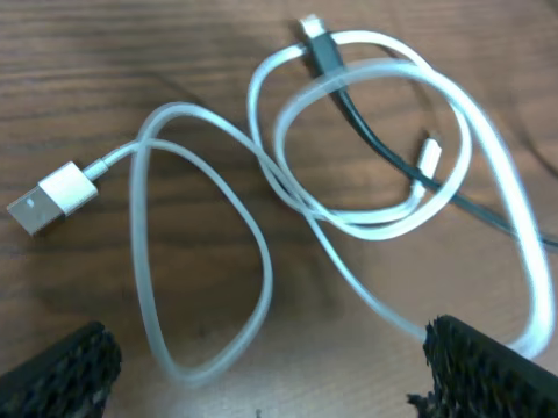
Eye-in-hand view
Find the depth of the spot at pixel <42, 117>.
Approx. 13.7cm

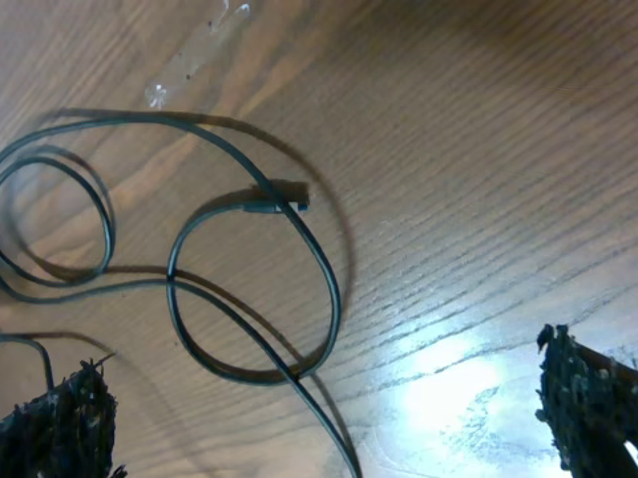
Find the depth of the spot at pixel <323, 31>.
Approx. 20.5cm

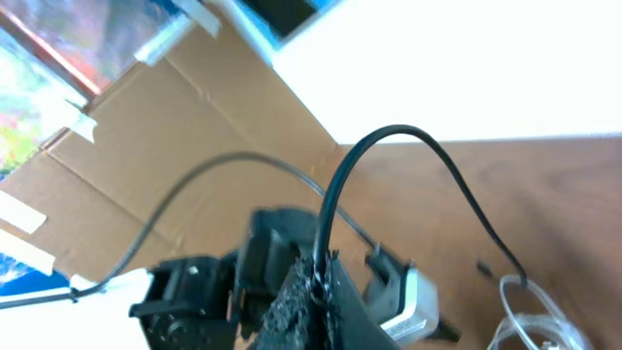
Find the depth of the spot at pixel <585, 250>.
Approx. 38.6cm

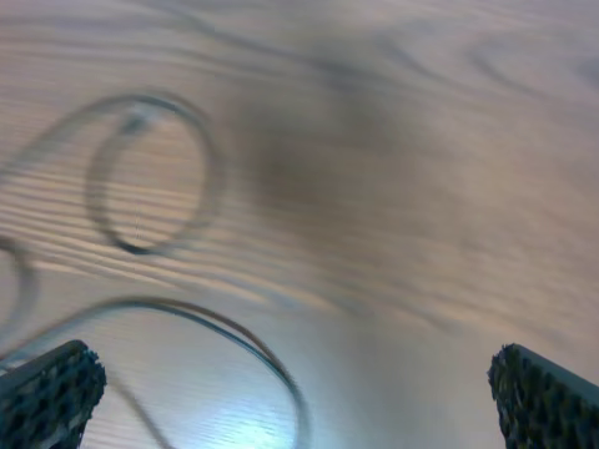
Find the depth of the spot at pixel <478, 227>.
Approx. 34.2cm

